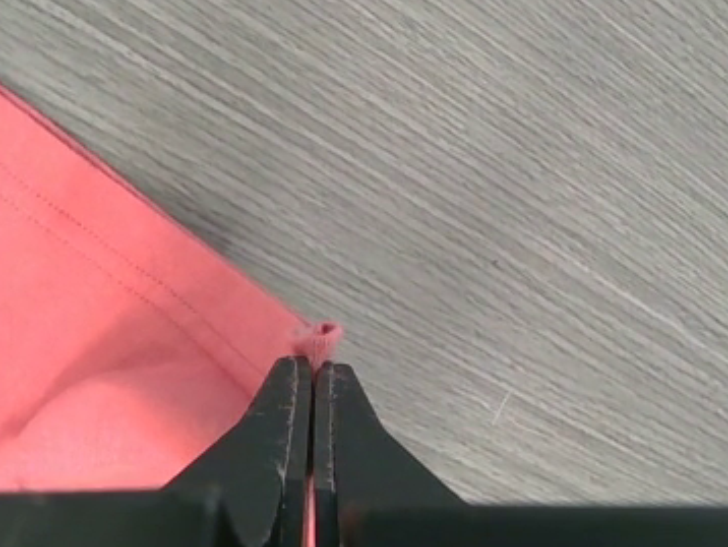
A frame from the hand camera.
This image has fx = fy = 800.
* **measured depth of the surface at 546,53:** 26.8 cm.
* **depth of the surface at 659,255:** 29.6 cm.
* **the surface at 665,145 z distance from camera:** 29.0 cm.
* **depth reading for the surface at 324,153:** 24.5 cm.
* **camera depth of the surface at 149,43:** 22.3 cm.
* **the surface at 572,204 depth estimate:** 27.9 cm.
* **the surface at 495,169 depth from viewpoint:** 26.7 cm.
